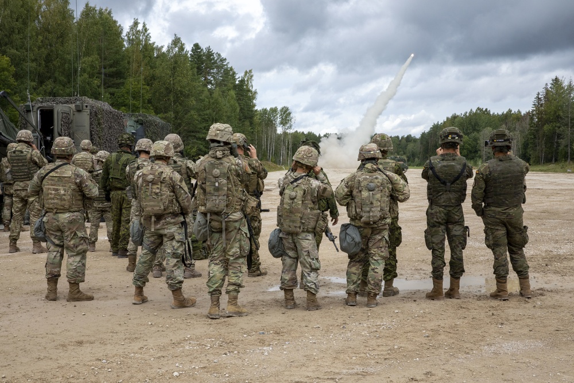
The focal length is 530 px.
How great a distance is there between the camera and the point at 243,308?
6.49m

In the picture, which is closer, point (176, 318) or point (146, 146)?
point (176, 318)

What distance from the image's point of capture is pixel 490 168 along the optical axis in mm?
7055

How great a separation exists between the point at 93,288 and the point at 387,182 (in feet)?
15.0

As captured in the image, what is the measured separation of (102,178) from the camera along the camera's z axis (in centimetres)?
948

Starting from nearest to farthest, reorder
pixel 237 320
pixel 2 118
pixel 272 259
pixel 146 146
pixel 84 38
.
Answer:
1. pixel 237 320
2. pixel 146 146
3. pixel 272 259
4. pixel 2 118
5. pixel 84 38

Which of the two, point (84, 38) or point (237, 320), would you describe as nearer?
point (237, 320)

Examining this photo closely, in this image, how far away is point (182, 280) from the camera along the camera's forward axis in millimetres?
6621

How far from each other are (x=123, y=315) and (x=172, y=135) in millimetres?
3229

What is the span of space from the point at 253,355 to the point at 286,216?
6.20 feet

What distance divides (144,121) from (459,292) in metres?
14.2

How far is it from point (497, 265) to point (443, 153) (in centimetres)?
165

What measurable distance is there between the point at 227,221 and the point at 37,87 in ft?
114

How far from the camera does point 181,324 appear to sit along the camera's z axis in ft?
19.8

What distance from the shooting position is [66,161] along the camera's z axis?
7.24 meters

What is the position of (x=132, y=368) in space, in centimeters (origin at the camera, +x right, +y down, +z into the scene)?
(-139, 159, 475)

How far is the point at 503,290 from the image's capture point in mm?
6941

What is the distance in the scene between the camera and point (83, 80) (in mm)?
34500

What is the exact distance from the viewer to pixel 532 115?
79.9m

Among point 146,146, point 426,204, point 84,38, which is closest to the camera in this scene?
point 146,146

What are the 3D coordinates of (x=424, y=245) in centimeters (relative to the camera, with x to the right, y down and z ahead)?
(291, 114, 1116)

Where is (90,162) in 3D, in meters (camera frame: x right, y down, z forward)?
(-4.01, -0.59, 10.77)
